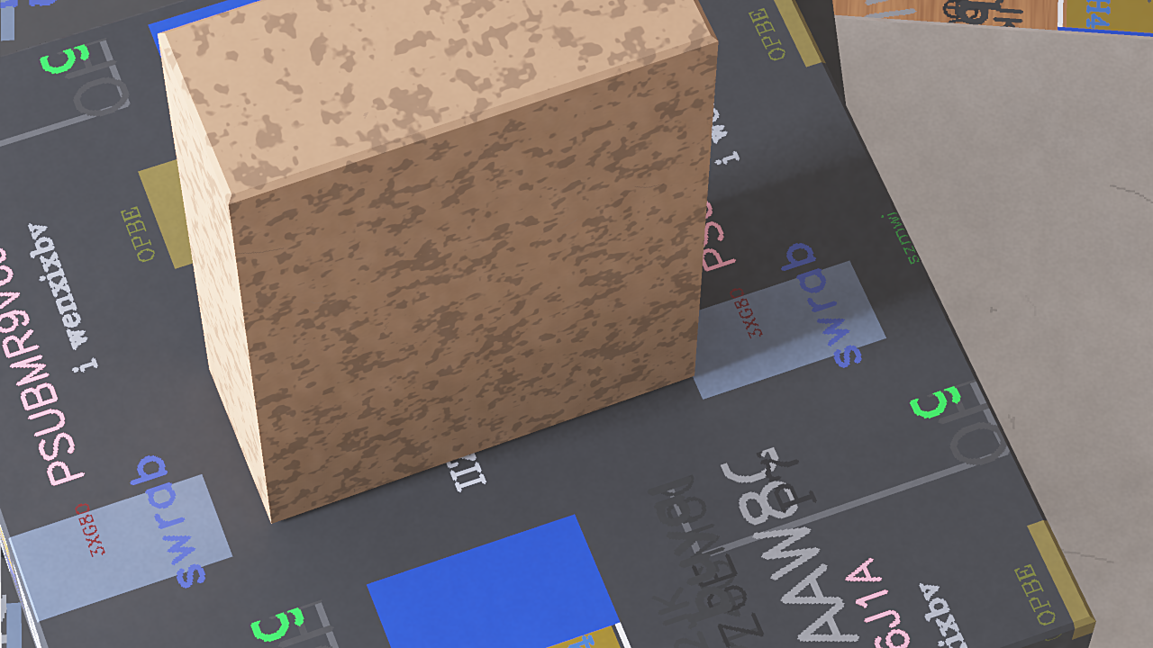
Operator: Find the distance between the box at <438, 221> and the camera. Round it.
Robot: Roughly 54cm
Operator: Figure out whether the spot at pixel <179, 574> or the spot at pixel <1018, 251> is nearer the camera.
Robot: The spot at pixel <179, 574>
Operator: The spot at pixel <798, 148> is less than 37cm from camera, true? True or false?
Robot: False
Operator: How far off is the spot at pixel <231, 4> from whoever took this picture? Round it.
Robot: Roughly 64cm
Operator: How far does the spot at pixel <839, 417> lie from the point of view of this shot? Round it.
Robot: Roughly 61cm
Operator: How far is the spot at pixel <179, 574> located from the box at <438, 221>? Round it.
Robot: Roughly 8cm
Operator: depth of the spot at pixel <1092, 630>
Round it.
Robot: Roughly 60cm
